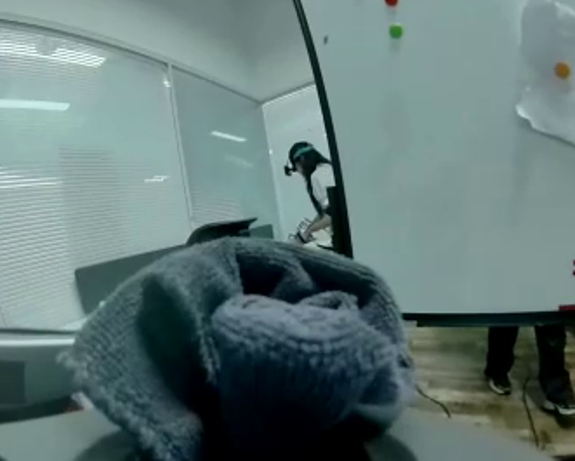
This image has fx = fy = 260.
<question>Need to know how much deeper pixel column 219, row 47 is than pixel column 68, row 195. Report lengths in m. Tell me briefly.</question>
<answer>Something like 1.189 metres.</answer>
<question>Depth ordering question: pixel column 51, row 298 in front of pixel column 113, row 199 relative to the camera?</question>
<answer>Yes</answer>
<question>Give me the direct distance from pixel column 51, row 298 to pixel column 68, row 195. Report lengths in m. Tell me briefly.</question>
<answer>Looks like 0.537 metres.</answer>
<question>Could you check which is nearer to the camera, pixel column 325, row 367 or pixel column 30, row 261? Answer in a sentence.</question>
<answer>That's pixel column 325, row 367.</answer>
<question>How far do you reckon pixel column 219, row 47 is from pixel column 113, row 199? Report lengths in m. Tell me briefly.</question>
<answer>Around 1.916 metres.</answer>
<question>From the camera, how far is pixel column 66, row 185? Report lengths in m. Tell me briefly.</question>
<answer>Approximately 1.073 metres.</answer>
<question>What's the 3D distance pixel column 30, row 261 to pixel column 66, row 185? Report lengths in m. Tell me briefly.</question>
<answer>Around 0.439 metres, point to point.</answer>
